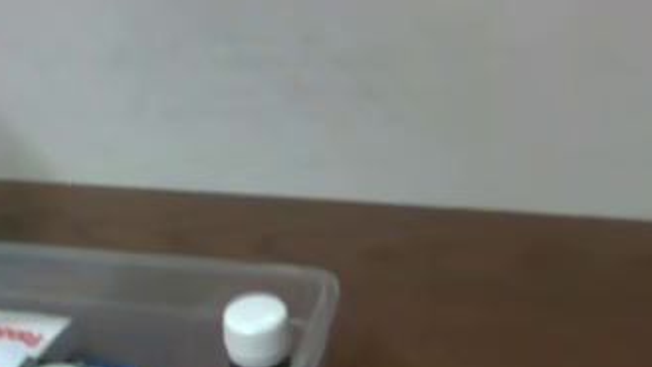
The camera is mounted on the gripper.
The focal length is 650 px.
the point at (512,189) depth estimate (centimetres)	60.1
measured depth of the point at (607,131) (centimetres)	55.7
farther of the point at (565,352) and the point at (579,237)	point at (579,237)
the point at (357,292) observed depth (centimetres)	50.3
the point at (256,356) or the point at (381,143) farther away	point at (381,143)
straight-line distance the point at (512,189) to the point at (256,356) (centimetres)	38.7
